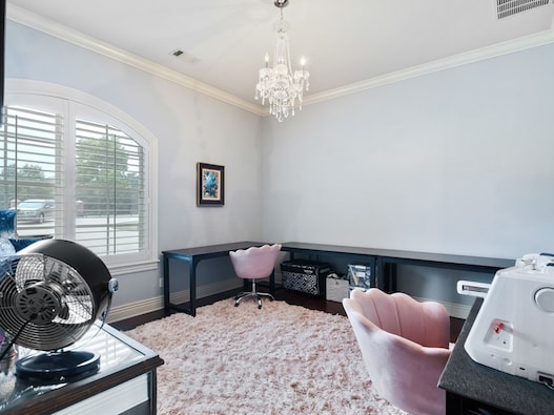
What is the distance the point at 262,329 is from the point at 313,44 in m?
2.78

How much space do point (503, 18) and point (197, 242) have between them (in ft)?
12.5

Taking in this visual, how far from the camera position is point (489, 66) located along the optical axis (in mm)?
3246

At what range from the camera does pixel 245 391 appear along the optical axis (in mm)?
2003

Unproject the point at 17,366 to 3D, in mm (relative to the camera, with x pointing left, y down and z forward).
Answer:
(678, 414, 797)

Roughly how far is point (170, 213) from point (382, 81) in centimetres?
300

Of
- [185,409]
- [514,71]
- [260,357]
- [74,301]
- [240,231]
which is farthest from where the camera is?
[240,231]

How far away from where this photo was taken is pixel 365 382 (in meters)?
2.11

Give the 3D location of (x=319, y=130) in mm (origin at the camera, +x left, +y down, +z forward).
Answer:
(-585, -1072, 4421)

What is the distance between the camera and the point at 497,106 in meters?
3.22

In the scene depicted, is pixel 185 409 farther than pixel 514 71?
No

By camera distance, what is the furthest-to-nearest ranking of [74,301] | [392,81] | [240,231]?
[240,231] > [392,81] > [74,301]

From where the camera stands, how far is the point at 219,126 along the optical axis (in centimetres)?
426

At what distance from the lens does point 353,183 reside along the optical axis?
13.5 ft

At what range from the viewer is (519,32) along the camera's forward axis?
9.62 feet

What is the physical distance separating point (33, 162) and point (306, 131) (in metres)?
3.22

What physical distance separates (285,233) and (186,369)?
2.73m

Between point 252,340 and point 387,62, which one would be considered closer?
point 252,340

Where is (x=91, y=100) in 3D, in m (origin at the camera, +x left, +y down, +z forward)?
(1.77, -1.02, 2.96)

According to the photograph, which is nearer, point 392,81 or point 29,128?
point 29,128

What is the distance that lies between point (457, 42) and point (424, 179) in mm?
1376

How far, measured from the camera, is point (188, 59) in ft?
10.9

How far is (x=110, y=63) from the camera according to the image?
3.12 m
